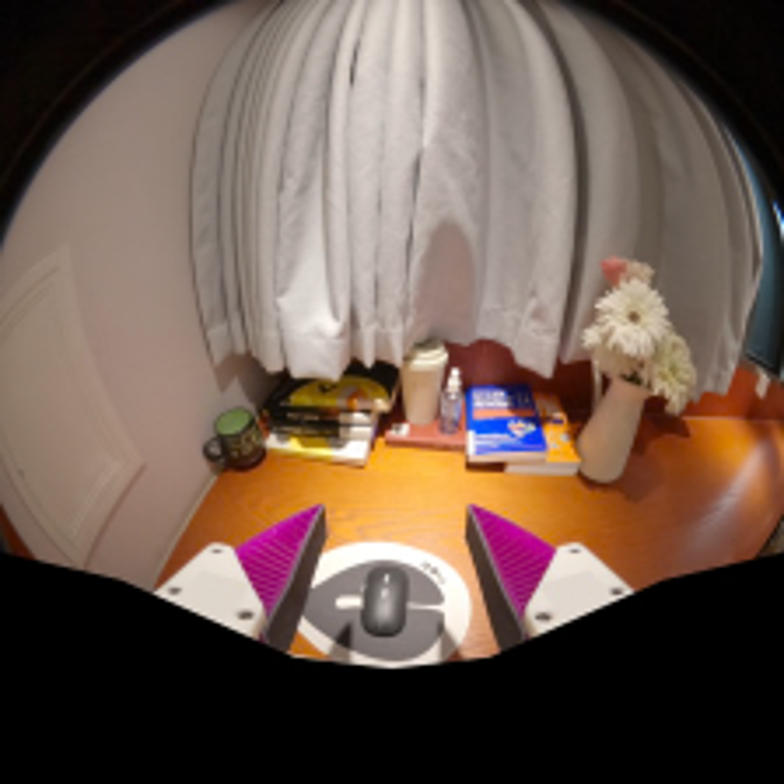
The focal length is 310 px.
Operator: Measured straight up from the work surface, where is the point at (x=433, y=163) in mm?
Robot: 495 mm
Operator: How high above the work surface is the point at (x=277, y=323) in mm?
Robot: 277 mm
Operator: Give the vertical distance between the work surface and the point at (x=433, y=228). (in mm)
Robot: 399 mm
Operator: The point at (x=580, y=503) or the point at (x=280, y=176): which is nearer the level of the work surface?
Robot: The point at (x=580, y=503)
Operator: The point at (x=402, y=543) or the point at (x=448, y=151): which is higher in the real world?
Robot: The point at (x=448, y=151)
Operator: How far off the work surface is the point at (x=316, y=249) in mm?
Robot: 378 mm
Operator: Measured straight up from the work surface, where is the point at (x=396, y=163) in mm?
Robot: 494 mm
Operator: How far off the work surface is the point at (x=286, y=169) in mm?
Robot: 509 mm
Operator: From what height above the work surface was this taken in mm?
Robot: 430 mm
